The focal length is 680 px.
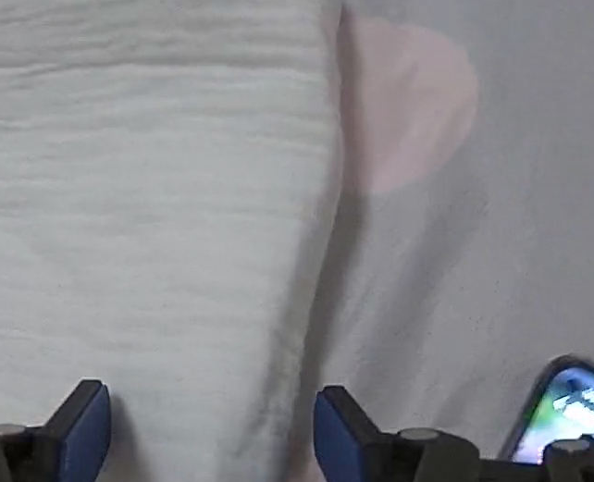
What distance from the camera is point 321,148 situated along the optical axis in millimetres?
178

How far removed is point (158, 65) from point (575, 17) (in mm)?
155

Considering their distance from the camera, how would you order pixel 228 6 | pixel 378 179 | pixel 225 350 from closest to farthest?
pixel 225 350, pixel 228 6, pixel 378 179

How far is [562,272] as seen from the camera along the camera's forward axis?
199 millimetres

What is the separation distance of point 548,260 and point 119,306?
0.125 meters

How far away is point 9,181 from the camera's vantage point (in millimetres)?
184

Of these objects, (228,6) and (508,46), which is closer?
(228,6)

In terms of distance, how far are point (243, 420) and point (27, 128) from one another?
0.338 feet

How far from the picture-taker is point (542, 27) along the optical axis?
233mm

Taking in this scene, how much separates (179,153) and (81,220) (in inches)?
1.24

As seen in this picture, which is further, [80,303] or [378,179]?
[378,179]

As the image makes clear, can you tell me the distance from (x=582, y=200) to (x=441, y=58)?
6.7 centimetres

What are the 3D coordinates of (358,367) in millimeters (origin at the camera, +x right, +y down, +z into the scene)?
(17, 35, 191)

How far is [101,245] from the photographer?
175 mm

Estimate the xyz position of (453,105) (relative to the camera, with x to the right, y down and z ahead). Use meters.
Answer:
(0.052, -0.044, 0.222)

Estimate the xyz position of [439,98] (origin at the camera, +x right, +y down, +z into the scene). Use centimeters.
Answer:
(4.8, -4.7, 22.3)

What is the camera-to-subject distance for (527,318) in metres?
0.194

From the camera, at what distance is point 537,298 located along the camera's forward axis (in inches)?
7.73

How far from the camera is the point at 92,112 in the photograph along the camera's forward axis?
18.6 cm

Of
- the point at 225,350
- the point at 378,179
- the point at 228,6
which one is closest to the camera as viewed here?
the point at 225,350

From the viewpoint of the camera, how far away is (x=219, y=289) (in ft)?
0.549

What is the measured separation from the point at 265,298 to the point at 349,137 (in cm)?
7.4
